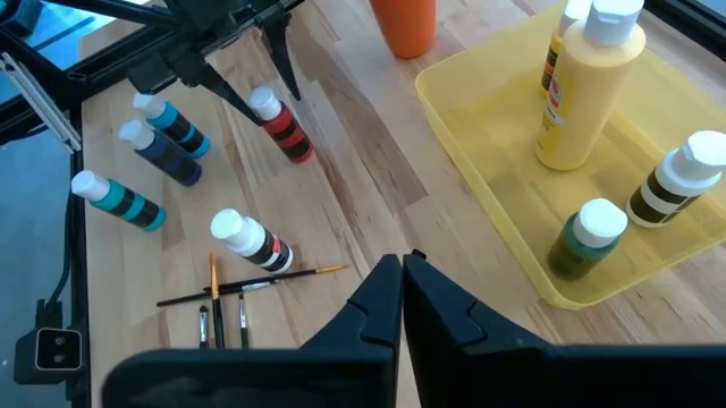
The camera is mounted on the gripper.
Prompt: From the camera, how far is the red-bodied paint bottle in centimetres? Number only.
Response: 37.7

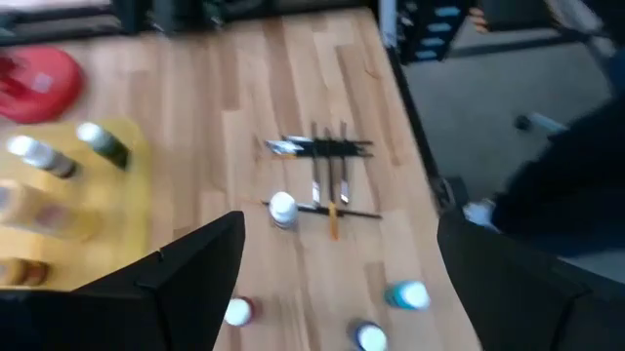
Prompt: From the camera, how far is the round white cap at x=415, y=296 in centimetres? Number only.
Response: 35.6

